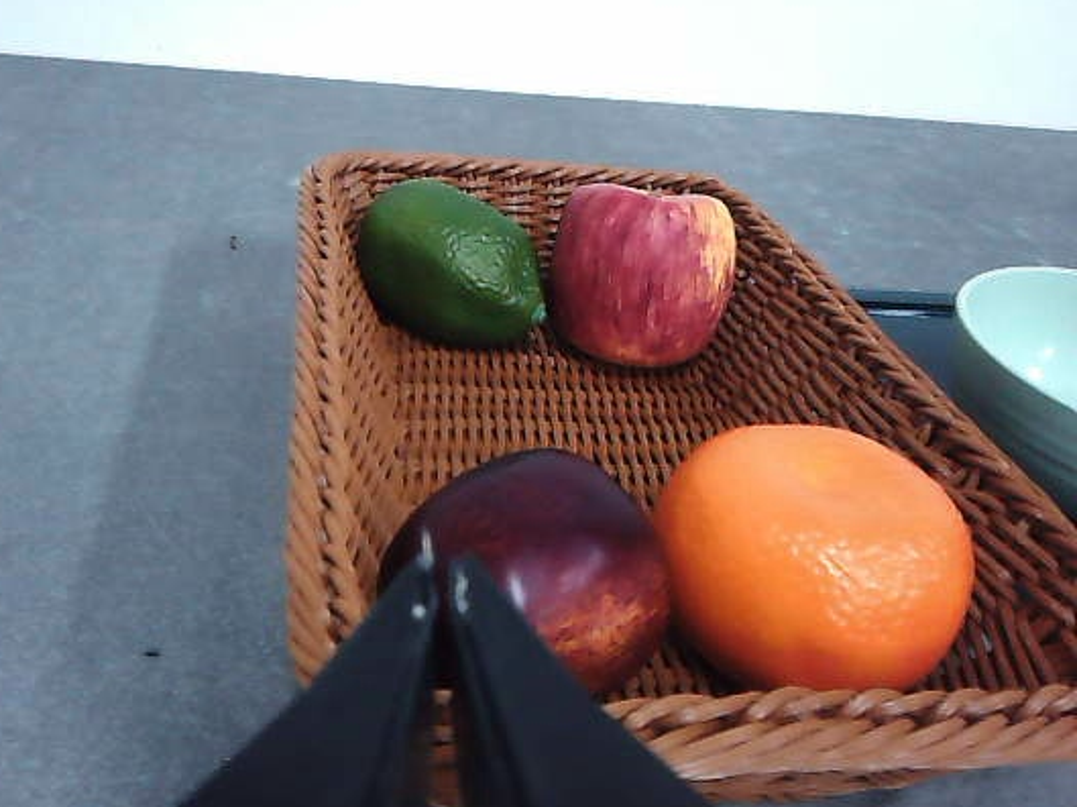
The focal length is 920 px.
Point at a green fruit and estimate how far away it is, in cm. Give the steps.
Location: (450, 261)
Edge pixels: (361, 221), (541, 317)
Size in pixels = sqrt((541 - 361)**2 + (317 - 221)**2) = 204 px
Real size ~ 8.1 cm
Depth = focal length * real size / size in pixels = 920 * 8.1 / 204 = 36.5 cm
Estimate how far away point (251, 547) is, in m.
0.286
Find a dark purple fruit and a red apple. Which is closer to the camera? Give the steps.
Dark purple fruit: at (550, 559), depth ~ 20.0 cm
Red apple: at (640, 270), depth ~ 33.5 cm
Comparison: 20.0 < 33.5
Closer: dark purple fruit
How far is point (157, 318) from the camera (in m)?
0.389
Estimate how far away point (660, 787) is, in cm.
7.5
